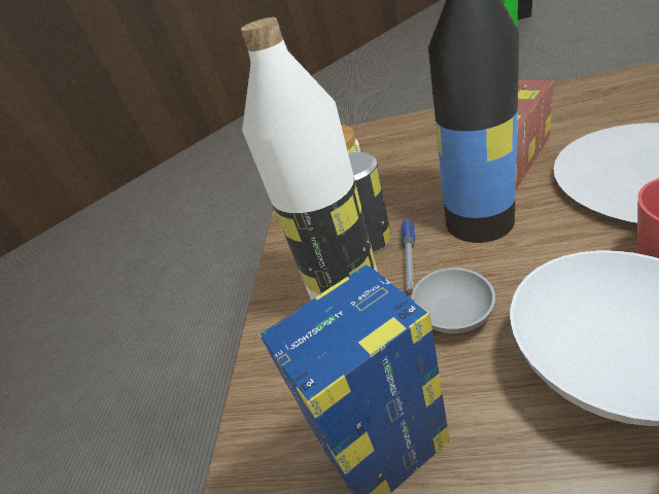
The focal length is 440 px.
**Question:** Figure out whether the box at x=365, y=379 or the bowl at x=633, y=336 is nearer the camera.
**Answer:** The box.

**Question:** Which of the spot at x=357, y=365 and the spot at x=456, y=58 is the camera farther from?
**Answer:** The spot at x=456, y=58.

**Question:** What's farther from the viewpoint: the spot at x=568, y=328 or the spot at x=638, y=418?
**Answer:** The spot at x=568, y=328.

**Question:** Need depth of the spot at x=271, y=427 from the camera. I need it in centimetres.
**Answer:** 42.5 centimetres.

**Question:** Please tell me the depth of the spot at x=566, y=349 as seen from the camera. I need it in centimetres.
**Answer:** 40.2 centimetres.

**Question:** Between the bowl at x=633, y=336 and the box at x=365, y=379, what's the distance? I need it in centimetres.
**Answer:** 29.4 centimetres.

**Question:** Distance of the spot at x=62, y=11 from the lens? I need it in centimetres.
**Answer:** 217.3 centimetres.

